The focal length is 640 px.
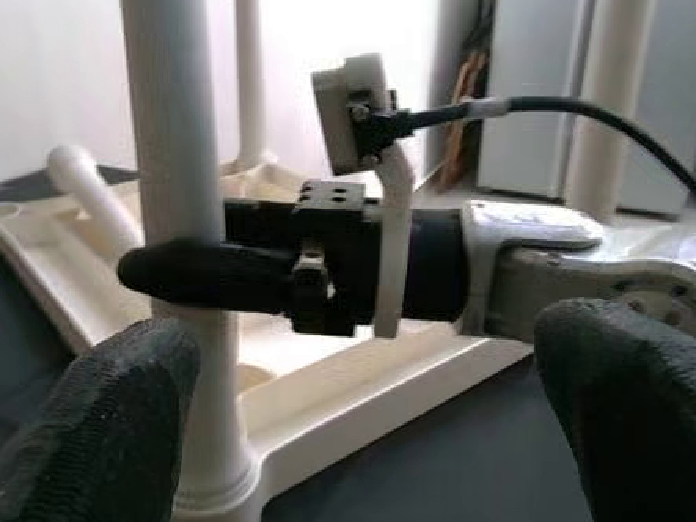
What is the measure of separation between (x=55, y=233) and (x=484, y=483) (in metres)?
0.441

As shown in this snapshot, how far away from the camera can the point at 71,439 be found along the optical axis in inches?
2.55

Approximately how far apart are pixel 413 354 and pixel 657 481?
0.331 m

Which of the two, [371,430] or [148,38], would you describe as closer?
[148,38]

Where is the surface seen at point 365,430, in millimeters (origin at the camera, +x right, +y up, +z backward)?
(9, -96, -364)

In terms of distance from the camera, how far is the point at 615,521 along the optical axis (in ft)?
0.247

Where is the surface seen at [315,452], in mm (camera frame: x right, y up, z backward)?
(-18, -101, -341)

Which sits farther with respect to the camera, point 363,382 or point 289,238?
point 363,382

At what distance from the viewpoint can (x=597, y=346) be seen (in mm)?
82

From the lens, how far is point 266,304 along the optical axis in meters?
0.248

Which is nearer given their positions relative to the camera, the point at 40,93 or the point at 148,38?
the point at 148,38

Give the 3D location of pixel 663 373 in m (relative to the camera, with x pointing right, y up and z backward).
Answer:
(0.036, -0.013, -0.075)

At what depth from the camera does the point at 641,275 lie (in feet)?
0.766

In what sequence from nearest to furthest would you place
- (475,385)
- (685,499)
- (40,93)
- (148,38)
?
1. (685,499)
2. (148,38)
3. (475,385)
4. (40,93)

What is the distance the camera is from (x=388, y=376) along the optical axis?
15.16 inches

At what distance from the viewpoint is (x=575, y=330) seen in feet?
0.284

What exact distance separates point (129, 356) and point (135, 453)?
1.3cm

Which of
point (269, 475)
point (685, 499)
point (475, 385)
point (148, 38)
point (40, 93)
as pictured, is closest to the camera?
point (685, 499)

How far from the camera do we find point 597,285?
0.239 m

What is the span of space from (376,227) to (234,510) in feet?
0.479

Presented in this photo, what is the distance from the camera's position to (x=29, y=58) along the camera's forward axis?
2.605ft

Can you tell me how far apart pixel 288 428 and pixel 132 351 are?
268 mm
